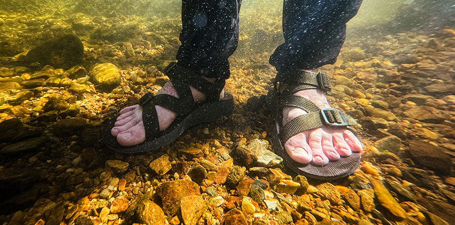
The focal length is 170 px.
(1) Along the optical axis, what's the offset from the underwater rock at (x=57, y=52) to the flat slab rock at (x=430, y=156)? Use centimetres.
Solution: about -16.6 centimeters
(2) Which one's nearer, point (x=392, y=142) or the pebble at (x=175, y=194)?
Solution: the pebble at (x=175, y=194)
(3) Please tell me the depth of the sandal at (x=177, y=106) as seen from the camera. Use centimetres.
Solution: about 36.3 centimeters
